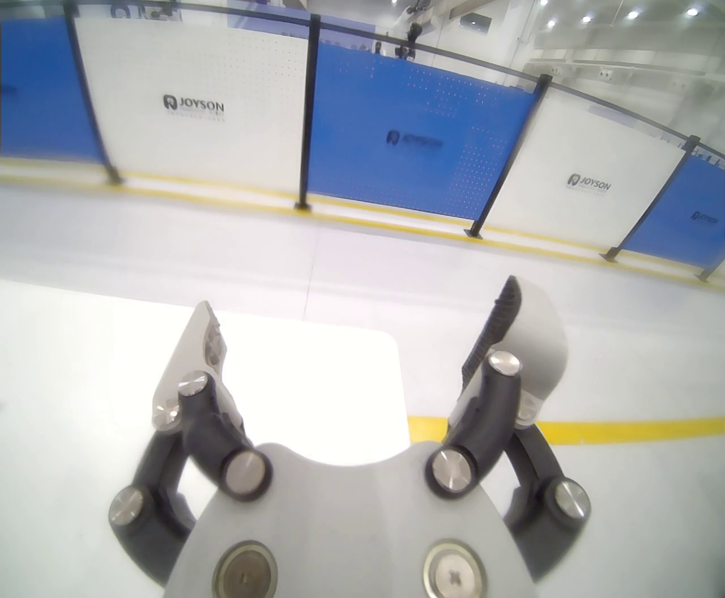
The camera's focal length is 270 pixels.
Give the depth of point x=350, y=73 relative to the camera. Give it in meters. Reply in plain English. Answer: Depth: 1.62 meters.
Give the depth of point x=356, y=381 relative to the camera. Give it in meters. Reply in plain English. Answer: Depth: 0.41 meters.
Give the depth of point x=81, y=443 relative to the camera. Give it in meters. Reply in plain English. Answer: Depth: 0.29 meters.
